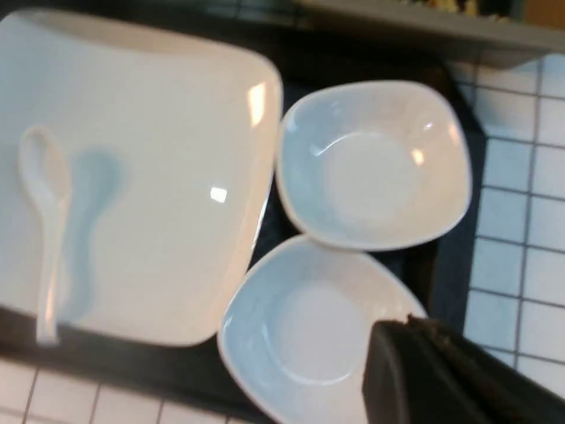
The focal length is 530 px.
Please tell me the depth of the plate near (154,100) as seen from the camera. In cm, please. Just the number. 43.0
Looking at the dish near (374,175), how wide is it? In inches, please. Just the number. 5.2
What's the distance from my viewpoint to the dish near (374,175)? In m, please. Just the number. 0.412
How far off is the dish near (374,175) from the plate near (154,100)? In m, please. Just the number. 0.183
